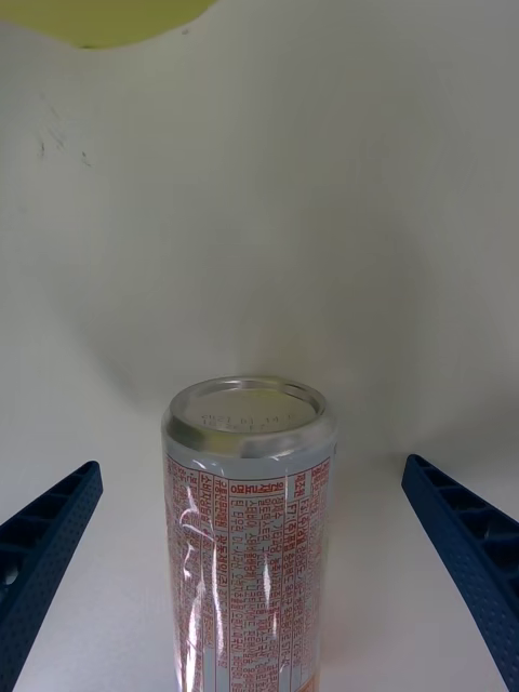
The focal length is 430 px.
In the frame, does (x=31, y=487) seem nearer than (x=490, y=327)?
No

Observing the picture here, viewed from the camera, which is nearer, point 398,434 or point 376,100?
point 376,100

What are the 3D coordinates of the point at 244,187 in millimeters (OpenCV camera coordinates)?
(-3, -52, 137)

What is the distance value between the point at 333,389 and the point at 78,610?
7.82 inches

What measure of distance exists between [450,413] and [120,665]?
0.225 metres

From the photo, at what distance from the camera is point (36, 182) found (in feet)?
0.555

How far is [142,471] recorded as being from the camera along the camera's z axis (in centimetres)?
18.5

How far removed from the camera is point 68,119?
6.16 inches

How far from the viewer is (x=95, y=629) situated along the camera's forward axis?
0.228 m

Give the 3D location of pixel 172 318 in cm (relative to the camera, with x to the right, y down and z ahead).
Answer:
(-3.1, -1.2, 16.0)

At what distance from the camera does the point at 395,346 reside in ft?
0.432

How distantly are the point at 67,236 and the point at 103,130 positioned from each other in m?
0.043

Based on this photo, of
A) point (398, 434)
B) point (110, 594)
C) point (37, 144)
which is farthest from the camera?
point (110, 594)

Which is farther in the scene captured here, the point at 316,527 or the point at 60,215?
the point at 60,215

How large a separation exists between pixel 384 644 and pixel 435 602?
0.030m

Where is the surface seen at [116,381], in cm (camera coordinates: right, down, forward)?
(-5.8, 1.3, 17.8)

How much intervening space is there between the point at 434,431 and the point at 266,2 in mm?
138

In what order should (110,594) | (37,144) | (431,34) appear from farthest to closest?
(110,594) → (37,144) → (431,34)

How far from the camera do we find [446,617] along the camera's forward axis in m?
0.147

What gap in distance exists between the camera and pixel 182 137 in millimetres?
141

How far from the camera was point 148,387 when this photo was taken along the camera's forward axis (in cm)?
17.3

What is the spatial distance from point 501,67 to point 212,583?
153 millimetres

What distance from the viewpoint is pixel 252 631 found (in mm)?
117
